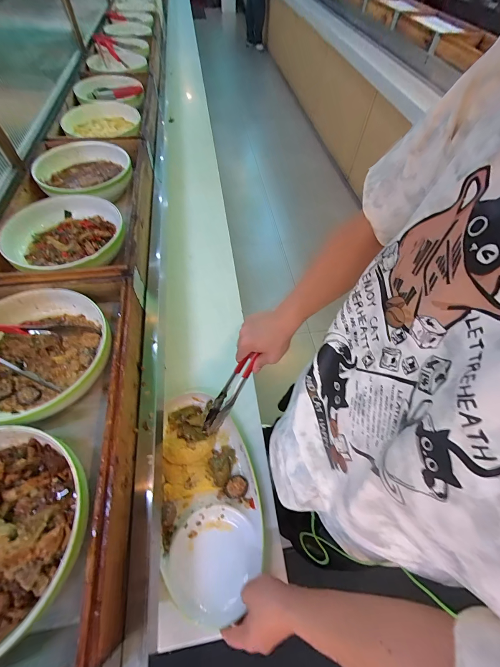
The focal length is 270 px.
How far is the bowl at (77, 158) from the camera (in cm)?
72.4
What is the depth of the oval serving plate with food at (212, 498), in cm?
52.4
